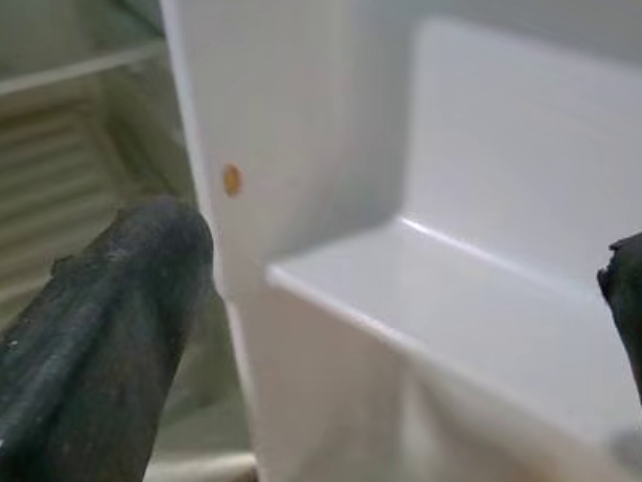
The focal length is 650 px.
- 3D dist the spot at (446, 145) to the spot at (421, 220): 49 millimetres.
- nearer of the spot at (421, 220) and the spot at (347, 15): The spot at (347, 15).
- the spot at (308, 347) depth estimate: 372 millimetres.
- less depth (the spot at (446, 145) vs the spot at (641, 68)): The spot at (641, 68).
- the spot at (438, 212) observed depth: 307 millimetres.
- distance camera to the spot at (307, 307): 344 millimetres.
